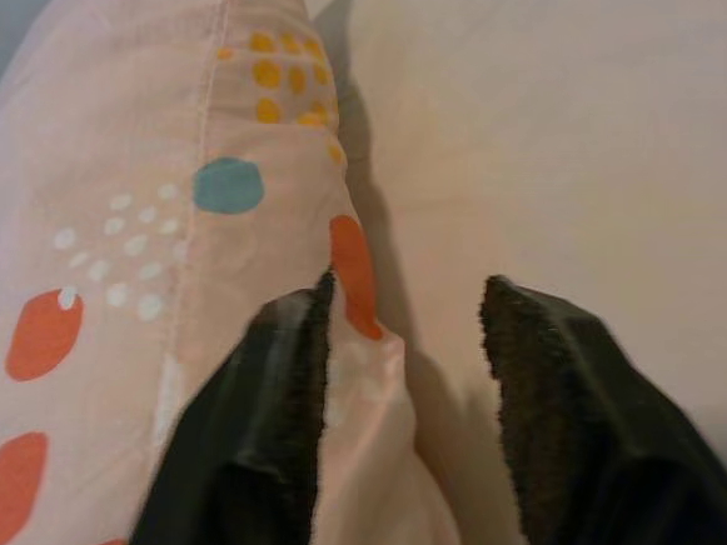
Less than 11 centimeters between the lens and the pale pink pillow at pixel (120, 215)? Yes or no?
No

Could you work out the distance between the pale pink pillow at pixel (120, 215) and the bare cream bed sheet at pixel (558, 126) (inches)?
7.1 inches

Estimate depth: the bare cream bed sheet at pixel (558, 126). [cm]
21.5 centimeters

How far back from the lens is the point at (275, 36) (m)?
0.256 meters

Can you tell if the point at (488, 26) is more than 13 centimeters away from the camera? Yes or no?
Yes

